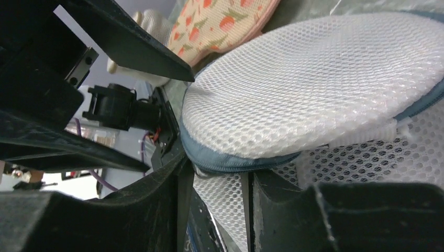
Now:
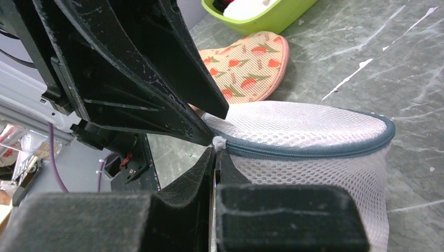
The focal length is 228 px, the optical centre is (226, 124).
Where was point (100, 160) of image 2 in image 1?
[139, 141]
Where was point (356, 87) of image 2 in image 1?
out of view
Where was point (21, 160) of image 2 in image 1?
hidden
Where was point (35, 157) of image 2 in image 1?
hidden
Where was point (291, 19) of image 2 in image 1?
out of view
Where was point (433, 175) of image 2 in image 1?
out of view
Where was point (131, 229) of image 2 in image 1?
on the gripper
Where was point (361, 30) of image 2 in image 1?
out of view
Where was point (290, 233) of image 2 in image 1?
on the gripper
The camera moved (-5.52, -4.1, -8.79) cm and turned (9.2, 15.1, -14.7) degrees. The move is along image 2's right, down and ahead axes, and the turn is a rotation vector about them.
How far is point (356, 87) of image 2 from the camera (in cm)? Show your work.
Same point in image 1: out of view, so can't triangulate
Depth by eye ≈ 34.4 cm
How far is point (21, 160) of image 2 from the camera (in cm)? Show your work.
Same point in image 1: hidden, so can't triangulate
Depth by eye ≈ 92.4 cm
